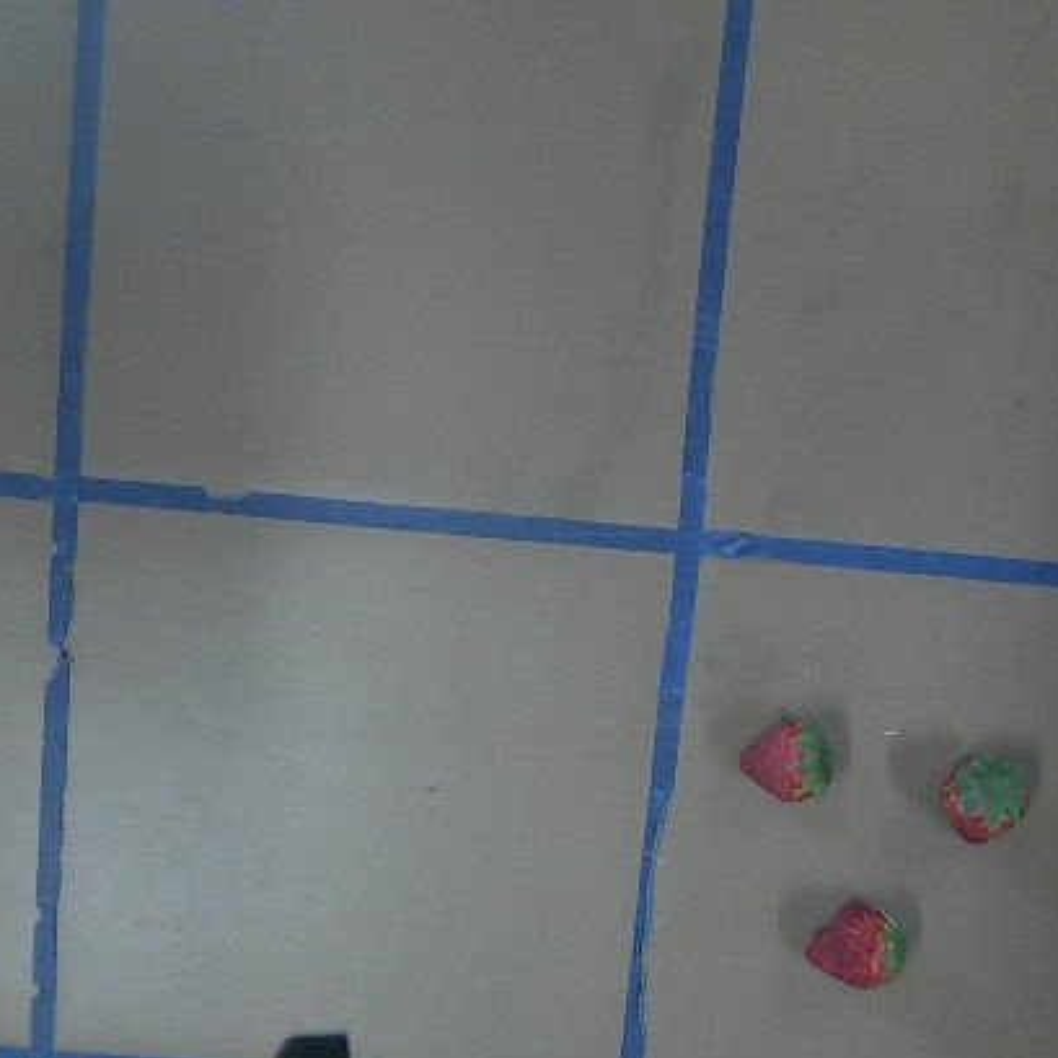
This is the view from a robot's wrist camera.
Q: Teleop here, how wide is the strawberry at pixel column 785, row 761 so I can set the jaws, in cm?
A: It measures about 3.0 centimetres.
